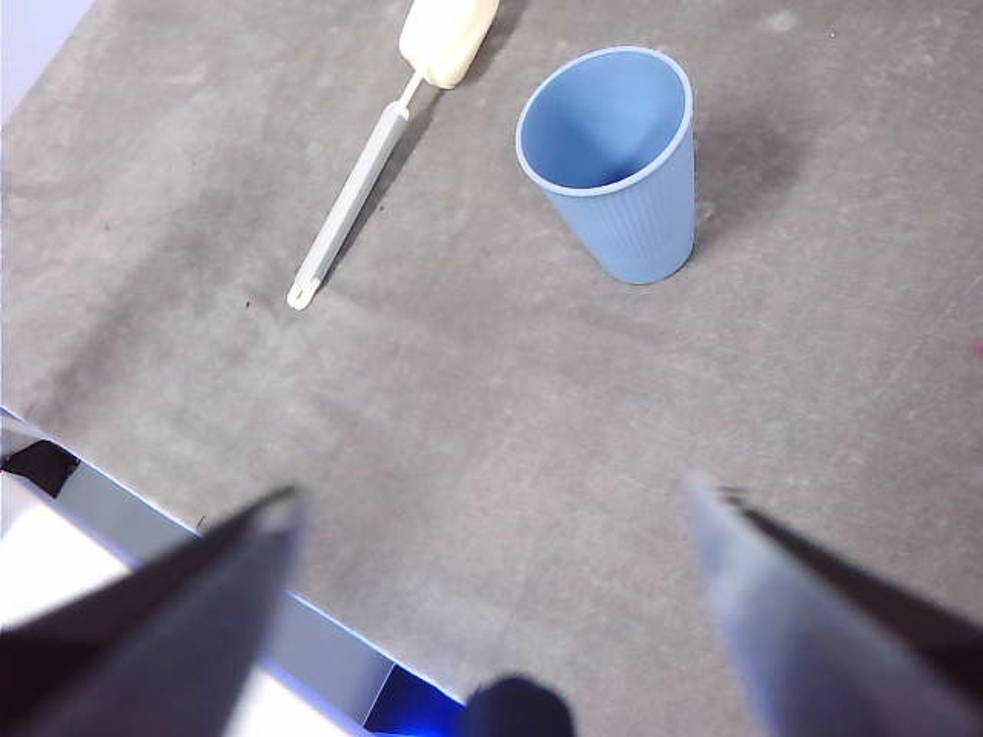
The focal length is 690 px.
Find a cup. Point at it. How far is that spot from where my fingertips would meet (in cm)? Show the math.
Where the fingertips would meet: at (503, 499), depth ≈ 13.4 cm
Cup: at (605, 129), depth ≈ 37.0 cm
Forward = object depth − fingertip depth = 37.0 − 13.4 = 23.6 cm
Right of the fingertips ≈ 5.5 cm
Down from the fingertips ≈ -15.2 cm
Total distance = √(forward² + right² + down²) = √(23.6² + 5.5² + (-15.2)²) = 28.6 cm
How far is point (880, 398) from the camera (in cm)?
33.4
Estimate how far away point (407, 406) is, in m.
0.431
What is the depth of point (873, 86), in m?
0.399
